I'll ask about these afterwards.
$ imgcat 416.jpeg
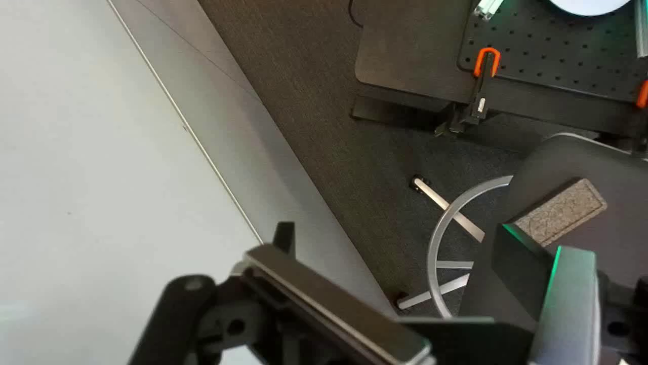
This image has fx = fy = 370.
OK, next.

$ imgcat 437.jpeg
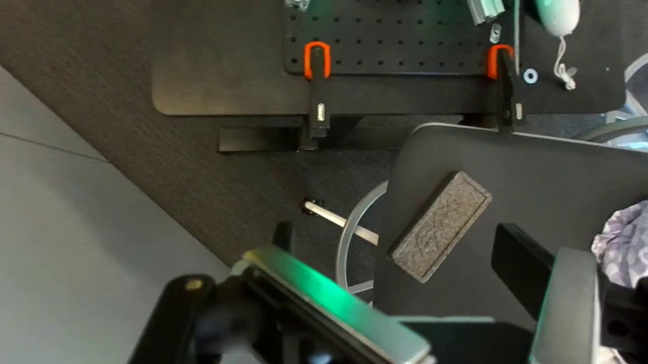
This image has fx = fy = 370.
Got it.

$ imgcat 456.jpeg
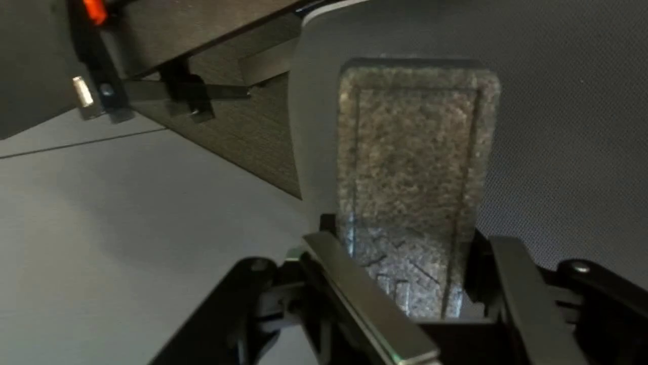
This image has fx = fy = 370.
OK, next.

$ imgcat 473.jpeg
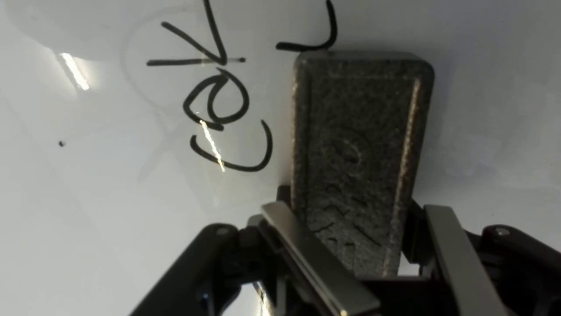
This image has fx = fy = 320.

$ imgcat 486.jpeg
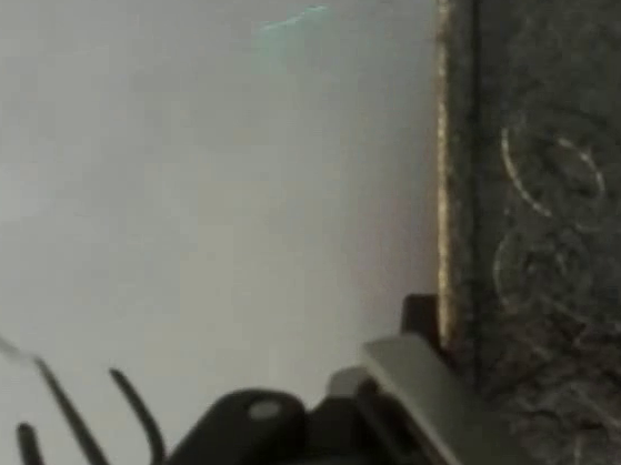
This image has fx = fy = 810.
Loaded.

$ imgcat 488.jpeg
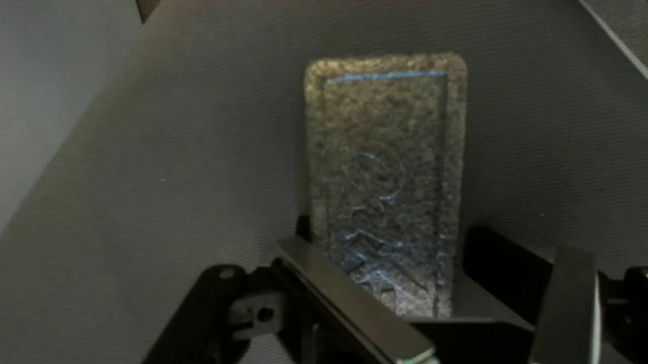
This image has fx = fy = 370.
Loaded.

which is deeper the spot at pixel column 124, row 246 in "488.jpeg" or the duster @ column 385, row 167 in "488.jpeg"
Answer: The spot at pixel column 124, row 246 in "488.jpeg"
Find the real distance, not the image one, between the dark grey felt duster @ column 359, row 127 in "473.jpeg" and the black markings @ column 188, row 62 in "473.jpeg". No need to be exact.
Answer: About 79 mm
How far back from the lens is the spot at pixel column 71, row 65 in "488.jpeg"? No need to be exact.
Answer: About 154 mm
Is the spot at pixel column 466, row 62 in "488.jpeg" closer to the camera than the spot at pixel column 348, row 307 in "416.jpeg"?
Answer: No
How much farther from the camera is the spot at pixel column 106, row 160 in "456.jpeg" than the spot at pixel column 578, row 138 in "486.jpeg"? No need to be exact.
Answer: 665 mm
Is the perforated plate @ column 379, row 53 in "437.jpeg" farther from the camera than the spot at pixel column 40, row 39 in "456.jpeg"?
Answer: Yes
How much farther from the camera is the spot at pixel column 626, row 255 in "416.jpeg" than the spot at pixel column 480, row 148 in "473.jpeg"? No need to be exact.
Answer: 364 mm
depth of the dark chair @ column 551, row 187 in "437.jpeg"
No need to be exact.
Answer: About 458 mm
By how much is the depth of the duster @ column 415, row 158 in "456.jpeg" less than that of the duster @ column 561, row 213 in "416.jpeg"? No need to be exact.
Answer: 386 mm
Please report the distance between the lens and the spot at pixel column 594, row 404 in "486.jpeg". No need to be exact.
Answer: About 134 mm
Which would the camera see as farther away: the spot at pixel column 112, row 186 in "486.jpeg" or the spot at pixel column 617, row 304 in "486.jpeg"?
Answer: The spot at pixel column 112, row 186 in "486.jpeg"
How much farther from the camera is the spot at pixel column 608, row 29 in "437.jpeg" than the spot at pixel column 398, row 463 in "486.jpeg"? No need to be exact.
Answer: 387 mm
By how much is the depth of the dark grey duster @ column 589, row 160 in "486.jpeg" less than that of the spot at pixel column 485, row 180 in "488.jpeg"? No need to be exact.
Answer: 27 mm
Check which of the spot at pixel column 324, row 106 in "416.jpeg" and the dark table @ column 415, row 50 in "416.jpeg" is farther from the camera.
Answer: The spot at pixel column 324, row 106 in "416.jpeg"
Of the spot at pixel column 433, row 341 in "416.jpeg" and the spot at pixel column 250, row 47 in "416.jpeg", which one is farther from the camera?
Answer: The spot at pixel column 250, row 47 in "416.jpeg"
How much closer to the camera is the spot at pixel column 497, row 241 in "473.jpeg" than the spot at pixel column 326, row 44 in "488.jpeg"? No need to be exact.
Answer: 29 mm
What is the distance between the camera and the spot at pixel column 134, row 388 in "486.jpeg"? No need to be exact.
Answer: About 174 mm
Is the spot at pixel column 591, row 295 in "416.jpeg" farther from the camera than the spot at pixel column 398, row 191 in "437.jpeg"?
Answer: No
